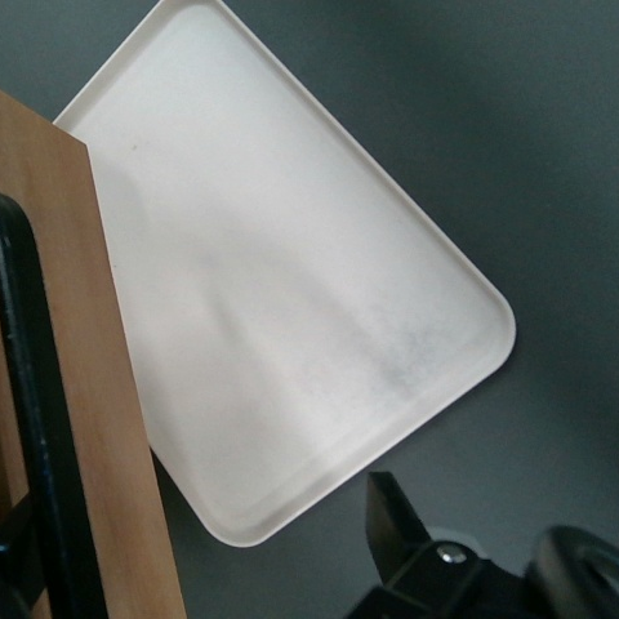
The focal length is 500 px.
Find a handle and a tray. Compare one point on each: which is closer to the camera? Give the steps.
Handle: at (35, 375), depth ≈ 12.1 cm
Tray: at (279, 297), depth ≈ 37.6 cm
Comparison: 12.1 < 37.6
Closer to the camera: handle
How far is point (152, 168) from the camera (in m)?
0.413
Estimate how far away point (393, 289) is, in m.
0.351
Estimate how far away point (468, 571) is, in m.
0.090
